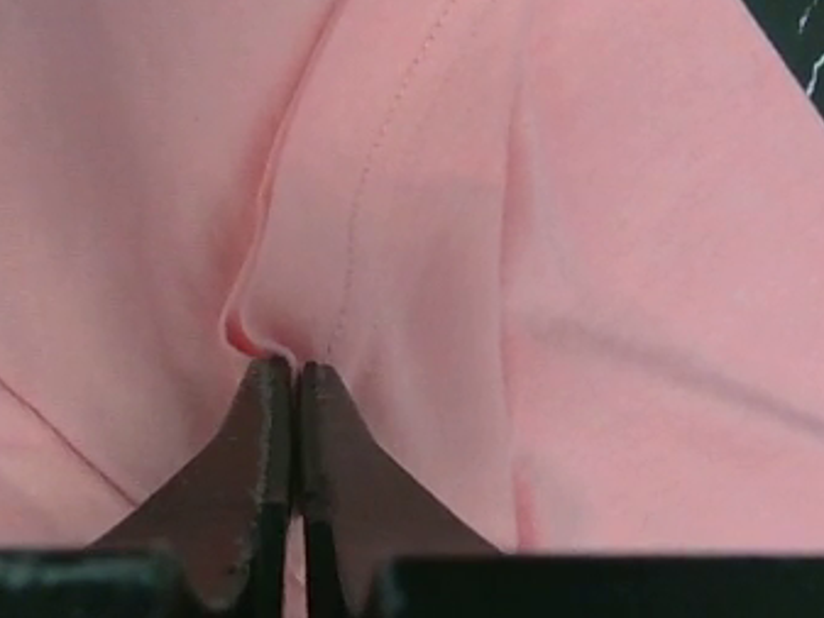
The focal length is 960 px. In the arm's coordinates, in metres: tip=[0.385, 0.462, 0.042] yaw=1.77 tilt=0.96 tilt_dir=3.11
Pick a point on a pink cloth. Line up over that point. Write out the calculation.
Pink cloth: at (11, 42)
Spot straight below the gripper: (274, 381)
Gap right in the picture ≈ -0.042 m
Gap up in the picture ≈ 0.053 m
Picture right, in the arm's axes = (cos(yaw), sin(yaw)) = (cos(1.77), sin(1.77)) = (-0.198, 0.980)
Picture up, in the arm's axes = (-sin(yaw), cos(yaw)) = (-0.980, -0.198)
Move = gap right × picture right + gap up × picture up = -0.042 × (-0.198, 0.980) + 0.053 × (-0.980, -0.198) = (-0.044, -0.052) m
New position = tip + move = (0.385, 0.462) + (-0.044, -0.052) = (0.341, 0.410) m
Distance to move = √((-0.044)² + (-0.052)²) = 0.068 m
Lined up before the move (within 0.02 m)? 0.068 ≥ 0.02, so no
